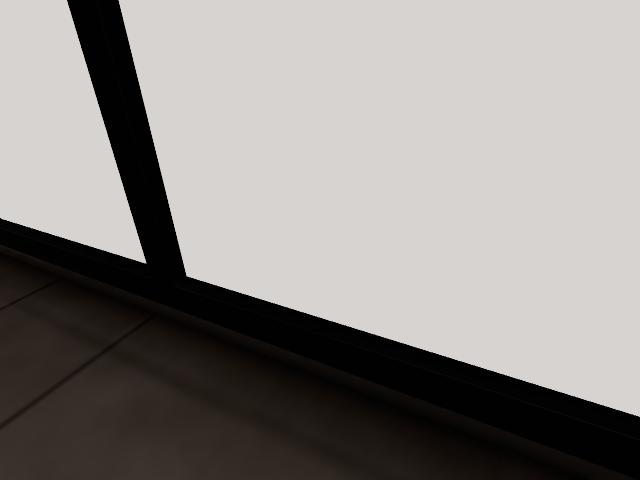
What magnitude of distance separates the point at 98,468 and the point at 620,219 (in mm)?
595

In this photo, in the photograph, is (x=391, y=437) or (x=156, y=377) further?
(x=156, y=377)

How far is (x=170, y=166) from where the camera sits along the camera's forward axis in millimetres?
479

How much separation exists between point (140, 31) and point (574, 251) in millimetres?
492

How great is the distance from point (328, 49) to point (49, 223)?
0.68 meters

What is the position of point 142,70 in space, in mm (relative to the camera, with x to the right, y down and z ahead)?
(-212, -202, 429)

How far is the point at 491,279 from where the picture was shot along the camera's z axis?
0.34 meters

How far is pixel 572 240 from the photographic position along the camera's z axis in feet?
0.97

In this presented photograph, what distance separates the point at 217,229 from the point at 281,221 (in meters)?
0.11

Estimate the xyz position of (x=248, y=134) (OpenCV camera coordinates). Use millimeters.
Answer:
(-79, -117, 399)

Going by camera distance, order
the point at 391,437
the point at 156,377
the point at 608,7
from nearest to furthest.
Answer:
the point at 608,7 → the point at 391,437 → the point at 156,377

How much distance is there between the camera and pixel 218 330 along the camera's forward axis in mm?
619

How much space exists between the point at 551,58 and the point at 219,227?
0.40 meters

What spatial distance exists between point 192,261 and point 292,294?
0.581ft

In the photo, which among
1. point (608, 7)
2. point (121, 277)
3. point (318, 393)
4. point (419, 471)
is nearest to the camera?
point (608, 7)

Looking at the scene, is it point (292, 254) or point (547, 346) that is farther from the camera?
point (292, 254)

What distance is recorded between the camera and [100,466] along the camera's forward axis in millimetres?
434

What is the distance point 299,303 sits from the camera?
18.84 inches

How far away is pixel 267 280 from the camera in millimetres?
488

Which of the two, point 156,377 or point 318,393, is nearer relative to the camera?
point 318,393

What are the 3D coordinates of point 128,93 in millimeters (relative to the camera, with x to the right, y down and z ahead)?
(-229, -175, 431)

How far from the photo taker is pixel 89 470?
43.1 cm

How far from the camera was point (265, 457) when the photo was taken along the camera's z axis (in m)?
0.44
